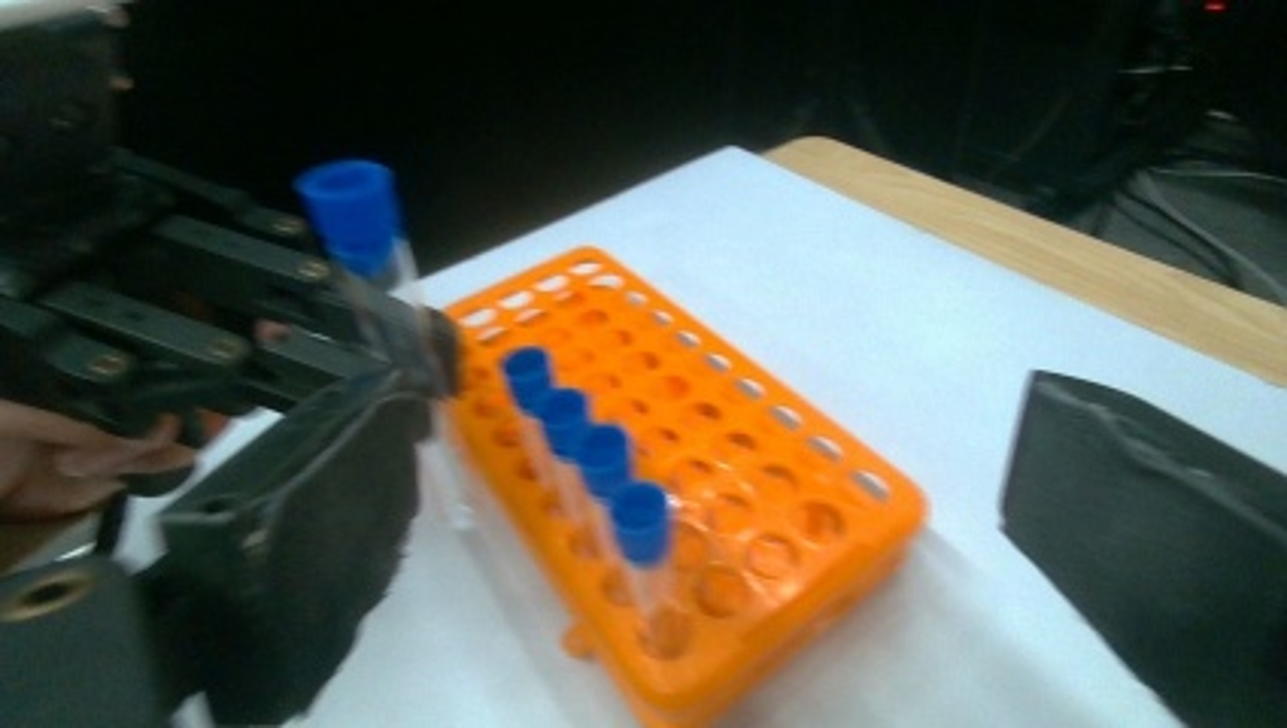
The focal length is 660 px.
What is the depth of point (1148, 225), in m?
1.46
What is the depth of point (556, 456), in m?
0.20
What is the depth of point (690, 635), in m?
0.21
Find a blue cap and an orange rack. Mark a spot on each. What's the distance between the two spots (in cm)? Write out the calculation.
Blue cap: at (347, 189), depth ≈ 13.3 cm
Orange rack: at (796, 508), depth ≈ 23.9 cm
Difference across the image ≈ 14.5 cm
Depth difference = 23.9 − 13.3 = 10.6 cm
Total distance = √(difference across the image² + depth difference²) = √(14.5² + 10.6²) = 18.0 cm
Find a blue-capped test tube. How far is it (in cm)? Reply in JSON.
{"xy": [605, 465], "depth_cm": 17.0}
